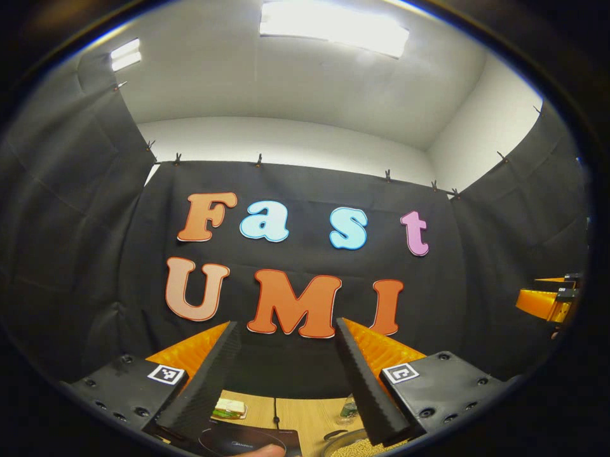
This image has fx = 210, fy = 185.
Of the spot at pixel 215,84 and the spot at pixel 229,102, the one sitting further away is the spot at pixel 229,102.
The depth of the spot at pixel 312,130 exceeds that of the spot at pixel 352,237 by 1480 millimetres.
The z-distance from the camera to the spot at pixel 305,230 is 902 millimetres.
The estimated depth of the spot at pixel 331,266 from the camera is 809 millimetres.
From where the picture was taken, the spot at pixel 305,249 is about 854 millimetres away.
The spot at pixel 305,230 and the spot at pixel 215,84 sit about 2496 millimetres from each other.
